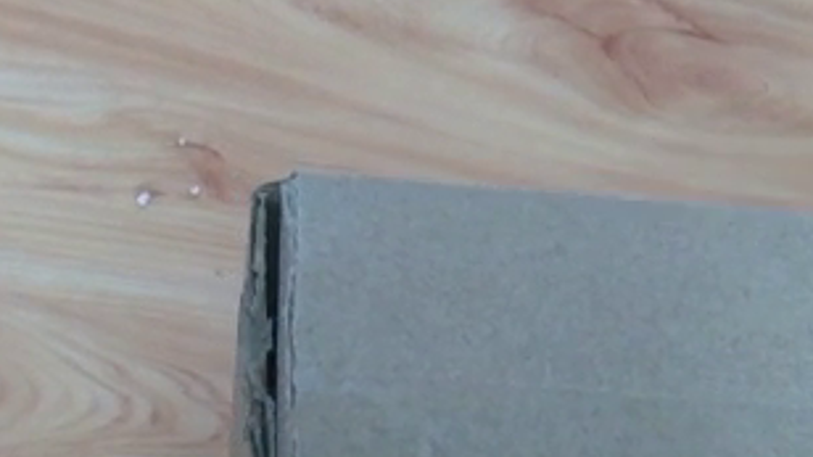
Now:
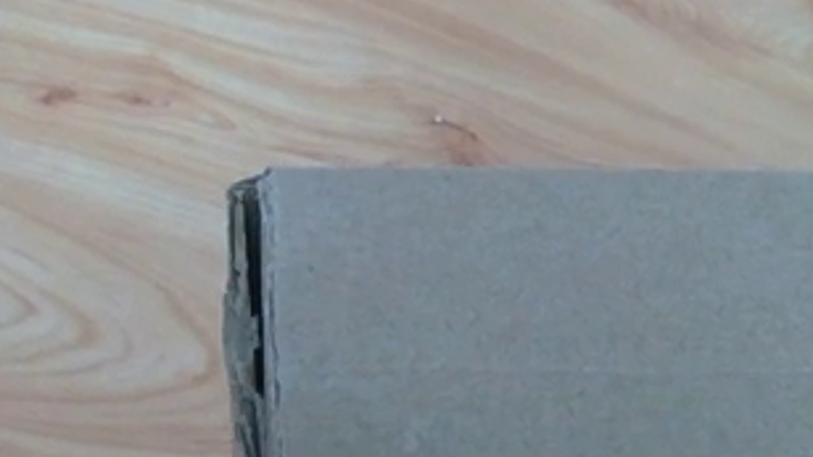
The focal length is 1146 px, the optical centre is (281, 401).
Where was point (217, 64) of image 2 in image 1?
out of view
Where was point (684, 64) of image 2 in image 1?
[398, 66]
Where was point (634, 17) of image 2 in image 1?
[349, 29]
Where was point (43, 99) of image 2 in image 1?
out of view
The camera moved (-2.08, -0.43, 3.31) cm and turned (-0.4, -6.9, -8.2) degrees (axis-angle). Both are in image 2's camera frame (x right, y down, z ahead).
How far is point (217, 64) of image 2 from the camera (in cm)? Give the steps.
Match in image 1: out of view, so can't triangulate
Depth ~ 32.4 cm
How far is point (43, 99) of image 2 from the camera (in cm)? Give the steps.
Match in image 1: out of view, so can't triangulate
Depth ~ 31.4 cm
